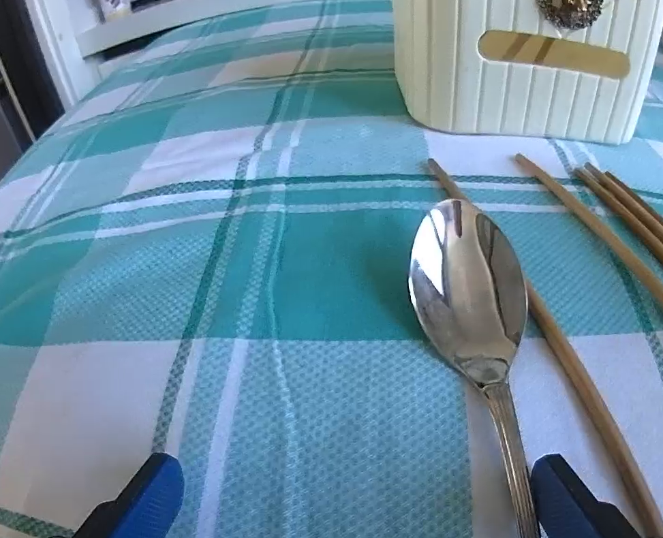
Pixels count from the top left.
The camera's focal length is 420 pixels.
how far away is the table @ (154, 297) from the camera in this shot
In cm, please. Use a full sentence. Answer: From where the picture was taken, the table @ (154, 297) is about 16.6 cm away.
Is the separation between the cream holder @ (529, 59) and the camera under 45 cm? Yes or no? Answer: yes
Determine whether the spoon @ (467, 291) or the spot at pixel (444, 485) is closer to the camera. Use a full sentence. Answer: Looking at the spoon @ (467, 291) and the spot at pixel (444, 485), the camera sits closer to the spot at pixel (444, 485).
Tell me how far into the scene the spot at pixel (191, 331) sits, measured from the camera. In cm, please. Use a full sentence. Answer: The range from the camera to the spot at pixel (191, 331) is 15.1 cm.
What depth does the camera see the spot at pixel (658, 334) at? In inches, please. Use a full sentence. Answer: The z-distance from the camera to the spot at pixel (658, 334) is 4.9 in.
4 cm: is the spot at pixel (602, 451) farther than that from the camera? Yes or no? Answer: yes
